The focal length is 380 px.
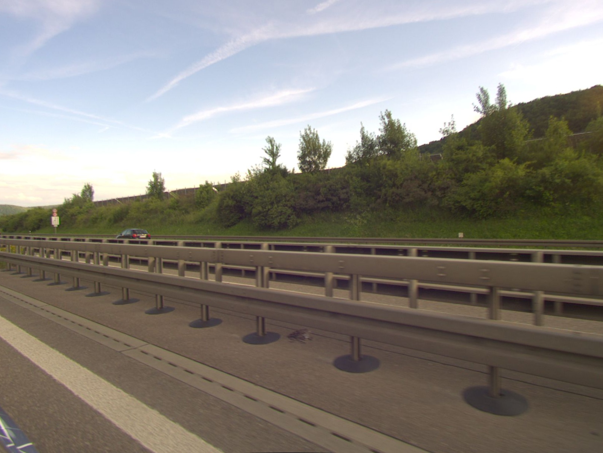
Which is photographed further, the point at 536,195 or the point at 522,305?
the point at 536,195

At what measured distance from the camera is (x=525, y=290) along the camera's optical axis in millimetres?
2803

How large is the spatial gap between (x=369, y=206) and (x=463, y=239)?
1135 centimetres

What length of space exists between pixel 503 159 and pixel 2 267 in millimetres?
26338

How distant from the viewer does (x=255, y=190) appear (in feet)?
126

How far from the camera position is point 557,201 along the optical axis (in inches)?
890

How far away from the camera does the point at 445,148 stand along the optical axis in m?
29.0

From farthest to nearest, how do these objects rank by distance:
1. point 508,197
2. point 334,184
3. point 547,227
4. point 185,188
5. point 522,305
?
1. point 185,188
2. point 334,184
3. point 508,197
4. point 547,227
5. point 522,305

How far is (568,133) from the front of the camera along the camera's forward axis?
26232mm

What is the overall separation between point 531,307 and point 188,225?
4591cm

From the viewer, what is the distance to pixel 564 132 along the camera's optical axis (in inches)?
1034

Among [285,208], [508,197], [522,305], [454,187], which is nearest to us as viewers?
[522,305]

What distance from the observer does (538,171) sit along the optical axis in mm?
22736

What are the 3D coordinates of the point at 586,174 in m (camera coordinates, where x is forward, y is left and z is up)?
(21.69, -16.13, 2.83)

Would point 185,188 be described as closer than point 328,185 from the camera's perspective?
No

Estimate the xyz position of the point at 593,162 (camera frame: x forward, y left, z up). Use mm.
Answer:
(21293, -16215, 3466)

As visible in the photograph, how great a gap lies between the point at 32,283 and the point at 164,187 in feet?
179

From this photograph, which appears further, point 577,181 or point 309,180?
point 309,180

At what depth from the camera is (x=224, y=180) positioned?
51526 mm

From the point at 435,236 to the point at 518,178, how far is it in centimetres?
591

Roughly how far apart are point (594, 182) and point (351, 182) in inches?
634

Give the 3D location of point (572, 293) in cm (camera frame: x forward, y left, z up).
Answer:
(261, -184, -44)

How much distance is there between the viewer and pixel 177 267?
7.99m
